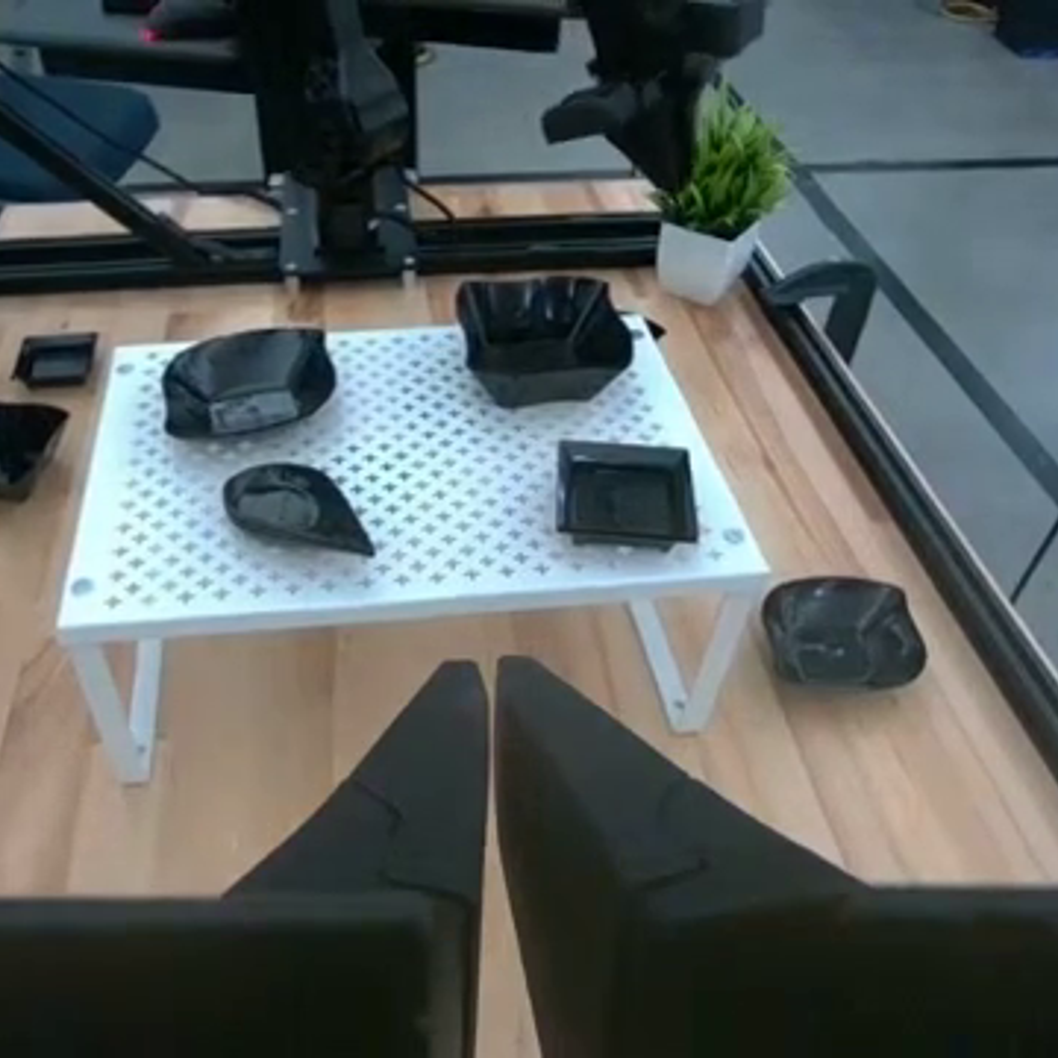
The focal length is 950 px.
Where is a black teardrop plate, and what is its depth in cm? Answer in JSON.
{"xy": [286, 504], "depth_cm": 43.9}
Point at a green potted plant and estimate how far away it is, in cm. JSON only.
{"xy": [733, 192], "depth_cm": 76.5}
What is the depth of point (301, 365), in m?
0.49
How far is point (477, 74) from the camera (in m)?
3.42
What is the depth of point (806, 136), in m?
3.15
